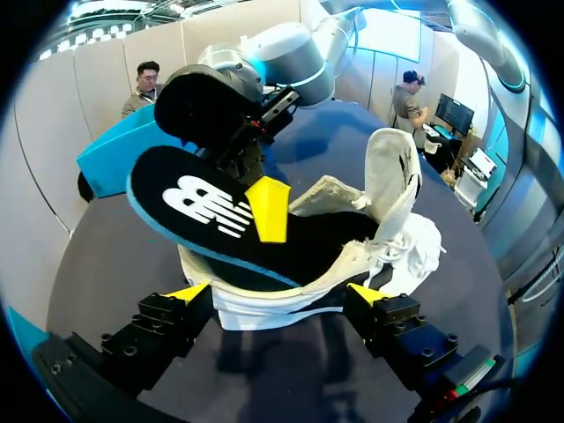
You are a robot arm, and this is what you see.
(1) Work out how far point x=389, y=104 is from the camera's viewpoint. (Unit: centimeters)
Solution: 158.8 cm
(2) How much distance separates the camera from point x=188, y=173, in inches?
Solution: 3.6 in
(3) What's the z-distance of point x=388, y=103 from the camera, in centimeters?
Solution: 158.4 cm
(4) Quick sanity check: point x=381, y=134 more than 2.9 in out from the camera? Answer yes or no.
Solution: yes
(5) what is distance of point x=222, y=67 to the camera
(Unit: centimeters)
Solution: 15.8 cm
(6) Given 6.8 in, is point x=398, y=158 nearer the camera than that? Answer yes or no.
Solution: yes
